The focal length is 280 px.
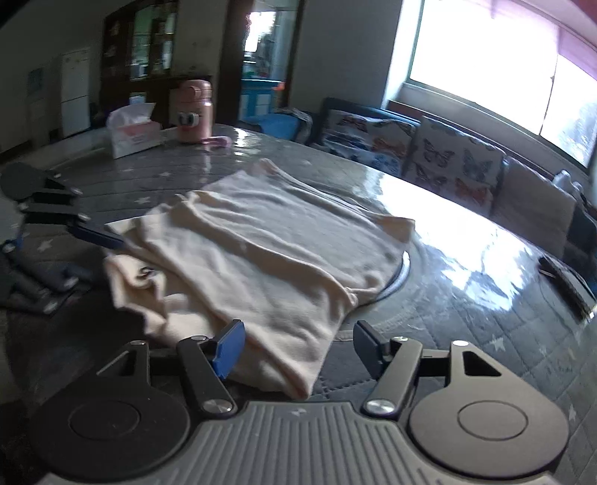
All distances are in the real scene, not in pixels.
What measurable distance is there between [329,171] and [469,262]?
31.0 centimetres

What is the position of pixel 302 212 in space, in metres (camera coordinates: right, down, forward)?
(0.004, -0.063, 0.370)

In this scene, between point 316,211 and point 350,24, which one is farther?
point 350,24

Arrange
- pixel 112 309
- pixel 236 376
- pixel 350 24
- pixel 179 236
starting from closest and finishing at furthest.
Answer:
pixel 236 376
pixel 112 309
pixel 179 236
pixel 350 24

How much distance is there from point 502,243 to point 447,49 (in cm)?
245.4

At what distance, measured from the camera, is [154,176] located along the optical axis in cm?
40.0

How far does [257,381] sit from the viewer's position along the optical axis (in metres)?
0.162

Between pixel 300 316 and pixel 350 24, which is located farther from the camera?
pixel 350 24

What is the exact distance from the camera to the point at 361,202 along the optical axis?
42.7 cm

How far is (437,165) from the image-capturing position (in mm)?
1480

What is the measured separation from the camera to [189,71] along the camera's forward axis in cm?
224.5

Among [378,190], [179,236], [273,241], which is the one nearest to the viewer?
[179,236]

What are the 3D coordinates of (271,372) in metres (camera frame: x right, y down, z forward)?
(-0.017, 0.070, 0.161)

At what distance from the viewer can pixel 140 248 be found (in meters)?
0.235

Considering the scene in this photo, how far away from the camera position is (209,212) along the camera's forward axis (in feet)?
1.079

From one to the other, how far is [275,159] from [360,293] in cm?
37.5

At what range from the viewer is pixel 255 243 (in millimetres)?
273

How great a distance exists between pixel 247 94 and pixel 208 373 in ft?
11.230

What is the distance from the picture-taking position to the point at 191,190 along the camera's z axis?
376 millimetres

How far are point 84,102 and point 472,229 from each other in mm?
4714

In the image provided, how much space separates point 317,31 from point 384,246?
2141 mm

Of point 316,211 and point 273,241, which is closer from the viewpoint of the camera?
point 273,241

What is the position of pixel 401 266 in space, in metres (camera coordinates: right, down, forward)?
(0.120, 0.008, 0.309)
